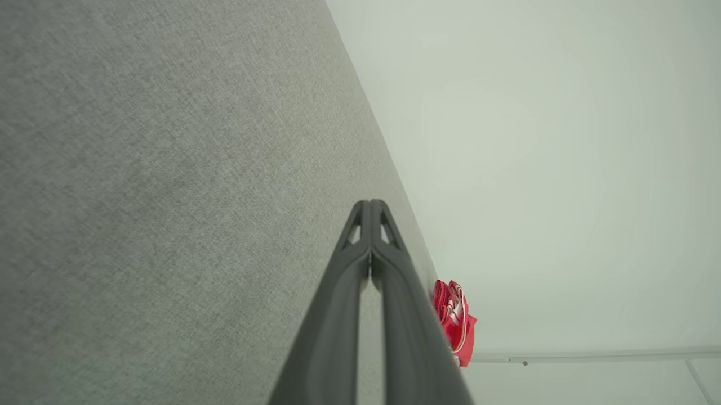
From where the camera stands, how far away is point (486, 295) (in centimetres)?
96.7

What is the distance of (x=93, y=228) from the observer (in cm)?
11.1

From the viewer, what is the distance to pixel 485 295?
3.173 ft

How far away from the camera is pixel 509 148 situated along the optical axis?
0.634m

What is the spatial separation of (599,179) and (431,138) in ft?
1.271

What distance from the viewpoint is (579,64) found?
19.02 inches

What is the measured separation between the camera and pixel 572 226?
69.0cm

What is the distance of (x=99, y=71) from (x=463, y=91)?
1.933ft

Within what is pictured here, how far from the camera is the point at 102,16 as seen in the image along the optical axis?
0.390ft

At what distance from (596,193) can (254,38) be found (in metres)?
0.769

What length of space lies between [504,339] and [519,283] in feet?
1.065

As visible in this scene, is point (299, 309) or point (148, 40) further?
point (299, 309)

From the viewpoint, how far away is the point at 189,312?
0.465 feet

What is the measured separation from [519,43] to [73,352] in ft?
2.180

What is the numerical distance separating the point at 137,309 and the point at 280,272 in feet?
0.278

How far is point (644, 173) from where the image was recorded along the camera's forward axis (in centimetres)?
56.0

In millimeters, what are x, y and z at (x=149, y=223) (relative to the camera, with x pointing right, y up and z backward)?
(-100, -14, -129)

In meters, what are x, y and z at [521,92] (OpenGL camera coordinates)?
(0.330, 0.208, -0.550)

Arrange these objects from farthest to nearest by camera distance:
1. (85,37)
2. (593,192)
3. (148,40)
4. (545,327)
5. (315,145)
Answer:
(545,327) > (593,192) > (315,145) > (148,40) > (85,37)

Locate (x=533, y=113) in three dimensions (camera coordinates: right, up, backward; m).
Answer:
(0.367, 0.171, -0.570)

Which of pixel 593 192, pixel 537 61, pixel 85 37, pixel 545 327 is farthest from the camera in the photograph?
pixel 545 327

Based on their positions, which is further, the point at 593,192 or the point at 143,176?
the point at 593,192
